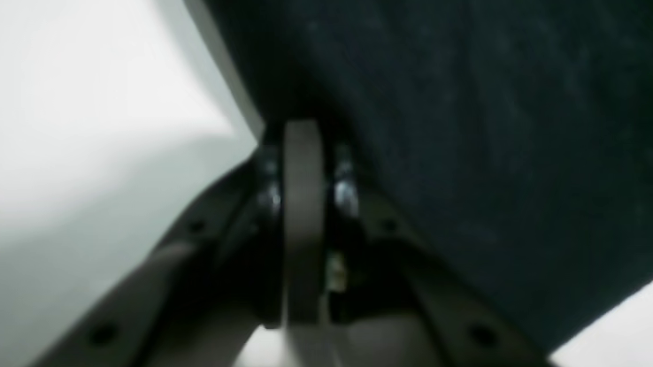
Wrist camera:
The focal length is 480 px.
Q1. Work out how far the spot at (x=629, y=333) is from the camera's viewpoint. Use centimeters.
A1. 16.4

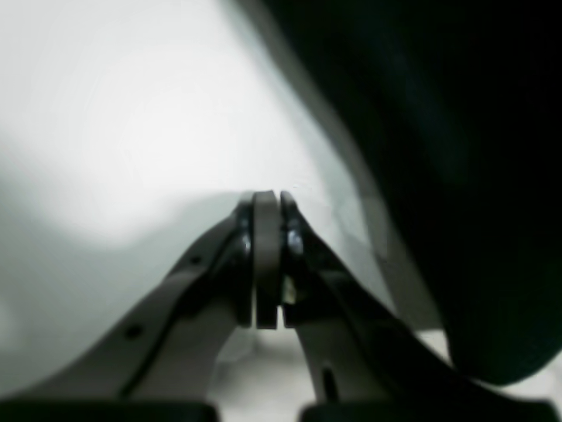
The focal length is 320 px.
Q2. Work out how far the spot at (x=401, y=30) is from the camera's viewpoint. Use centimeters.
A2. 11.7

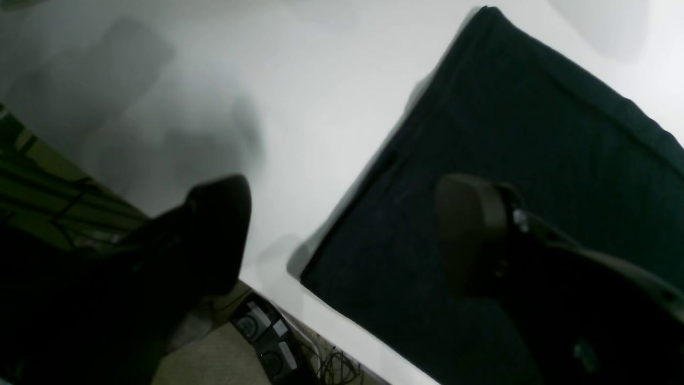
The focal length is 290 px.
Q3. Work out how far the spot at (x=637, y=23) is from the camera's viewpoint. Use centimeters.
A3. 31.9

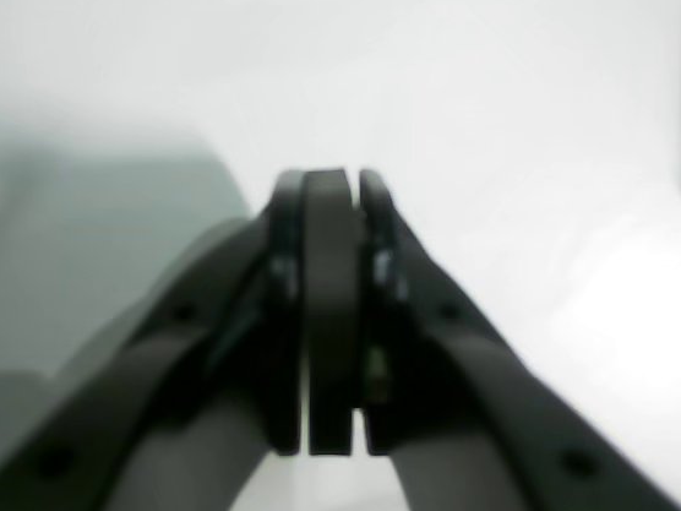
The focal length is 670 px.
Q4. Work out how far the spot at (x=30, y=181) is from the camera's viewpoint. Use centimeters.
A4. 13.7

